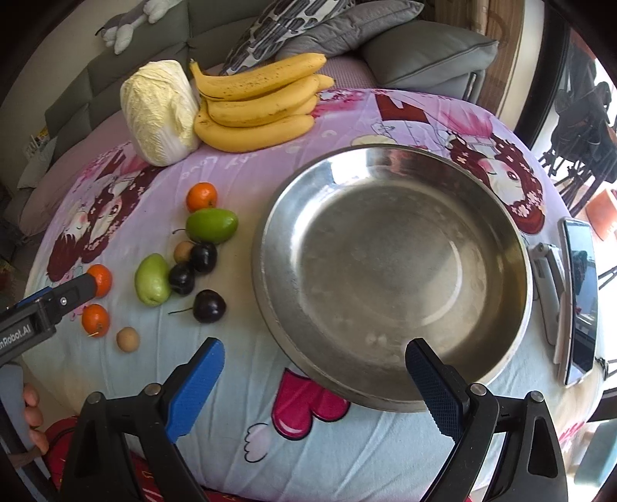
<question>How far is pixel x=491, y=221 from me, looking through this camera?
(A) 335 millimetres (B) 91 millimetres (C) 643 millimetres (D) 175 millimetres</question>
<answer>D</answer>
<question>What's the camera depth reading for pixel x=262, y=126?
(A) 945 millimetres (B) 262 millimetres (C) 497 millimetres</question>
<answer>B</answer>
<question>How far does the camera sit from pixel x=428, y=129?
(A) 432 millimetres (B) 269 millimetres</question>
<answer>B</answer>
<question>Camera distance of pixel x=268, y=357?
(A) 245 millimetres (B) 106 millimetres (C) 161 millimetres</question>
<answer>C</answer>
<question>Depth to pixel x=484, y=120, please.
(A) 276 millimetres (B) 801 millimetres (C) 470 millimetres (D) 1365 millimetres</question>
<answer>A</answer>
